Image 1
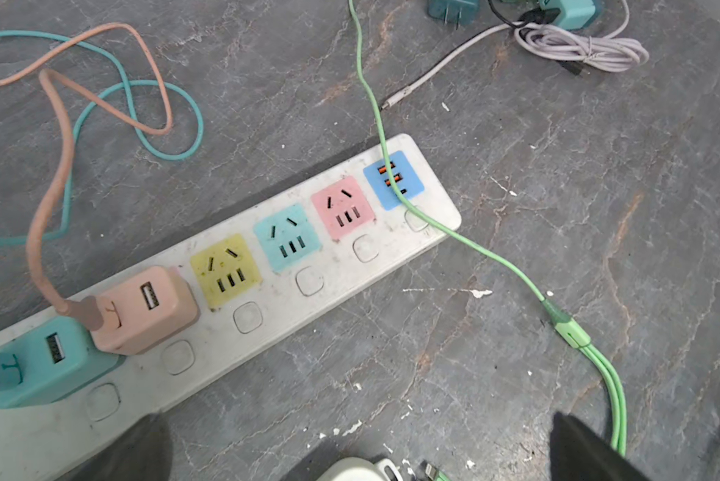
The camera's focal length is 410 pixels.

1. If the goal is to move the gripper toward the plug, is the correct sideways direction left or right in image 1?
Left.
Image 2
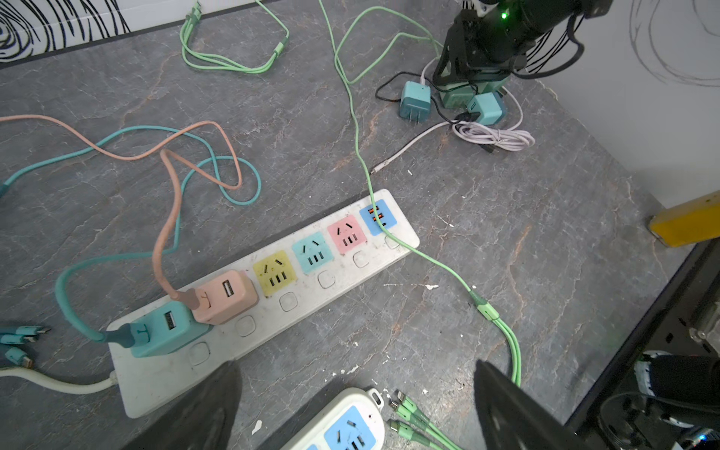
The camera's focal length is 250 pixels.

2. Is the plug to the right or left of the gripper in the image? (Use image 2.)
Left.
